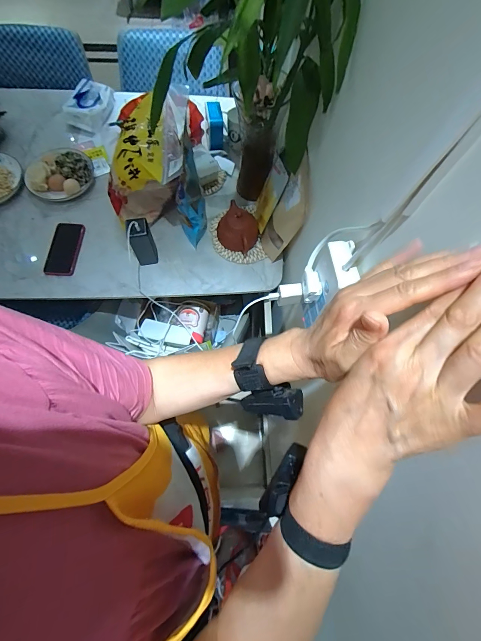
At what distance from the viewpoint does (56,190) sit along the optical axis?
883 mm

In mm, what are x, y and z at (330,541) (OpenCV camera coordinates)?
(67, 164, 228)

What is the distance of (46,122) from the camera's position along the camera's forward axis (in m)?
1.027

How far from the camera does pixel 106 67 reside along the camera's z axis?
6.683ft

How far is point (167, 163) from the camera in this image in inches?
26.87

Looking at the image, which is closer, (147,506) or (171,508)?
(147,506)

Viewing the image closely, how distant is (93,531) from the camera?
0.743 feet

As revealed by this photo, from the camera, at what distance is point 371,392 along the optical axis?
215 millimetres

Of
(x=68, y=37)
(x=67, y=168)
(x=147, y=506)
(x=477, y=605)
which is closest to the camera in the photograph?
(x=147, y=506)

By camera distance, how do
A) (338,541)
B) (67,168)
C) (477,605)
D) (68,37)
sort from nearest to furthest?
(338,541) → (477,605) → (67,168) → (68,37)

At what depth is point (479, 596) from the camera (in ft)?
2.210

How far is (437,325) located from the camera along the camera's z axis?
20.3 centimetres

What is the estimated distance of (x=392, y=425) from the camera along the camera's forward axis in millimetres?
208

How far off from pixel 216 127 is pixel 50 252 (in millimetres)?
615

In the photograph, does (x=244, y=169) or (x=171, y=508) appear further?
(x=244, y=169)

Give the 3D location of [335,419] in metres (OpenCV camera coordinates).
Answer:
(0.071, 0.074, 0.230)

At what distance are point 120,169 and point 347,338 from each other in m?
0.673

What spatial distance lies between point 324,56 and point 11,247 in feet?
2.764

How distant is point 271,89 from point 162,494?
73.3 cm

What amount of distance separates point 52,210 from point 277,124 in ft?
2.145

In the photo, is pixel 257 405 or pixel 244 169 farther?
pixel 244 169

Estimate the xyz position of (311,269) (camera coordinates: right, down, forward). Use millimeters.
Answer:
(111, -81, 486)

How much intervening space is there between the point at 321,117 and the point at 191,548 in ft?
2.204
